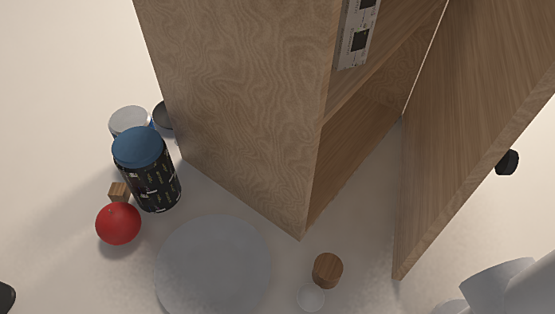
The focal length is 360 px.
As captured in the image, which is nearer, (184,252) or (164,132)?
(184,252)

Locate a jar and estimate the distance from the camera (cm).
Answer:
(147,168), 52.8 cm

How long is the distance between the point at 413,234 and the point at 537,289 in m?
0.173

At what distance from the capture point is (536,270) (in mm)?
331

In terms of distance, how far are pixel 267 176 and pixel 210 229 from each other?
0.154 meters

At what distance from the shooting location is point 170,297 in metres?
0.523

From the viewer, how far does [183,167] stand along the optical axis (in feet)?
2.258

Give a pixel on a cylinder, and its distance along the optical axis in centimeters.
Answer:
(327, 270), 52.9 centimeters

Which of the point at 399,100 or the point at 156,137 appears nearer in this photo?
the point at 156,137

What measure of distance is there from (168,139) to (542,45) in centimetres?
62.1

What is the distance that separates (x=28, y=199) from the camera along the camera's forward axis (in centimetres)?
63.8

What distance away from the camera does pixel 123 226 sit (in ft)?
1.799

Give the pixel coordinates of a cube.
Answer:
(119, 192)

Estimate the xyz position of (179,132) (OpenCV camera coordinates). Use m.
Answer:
(-0.171, -0.042, 0.625)

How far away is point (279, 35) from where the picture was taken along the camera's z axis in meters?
0.330

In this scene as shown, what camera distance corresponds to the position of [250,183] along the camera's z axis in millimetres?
573

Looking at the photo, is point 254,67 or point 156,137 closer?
point 254,67

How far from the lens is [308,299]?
19.87 inches

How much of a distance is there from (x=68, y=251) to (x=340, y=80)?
1.668 ft

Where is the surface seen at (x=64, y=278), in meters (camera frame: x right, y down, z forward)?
(-0.335, 0.192, 0.550)
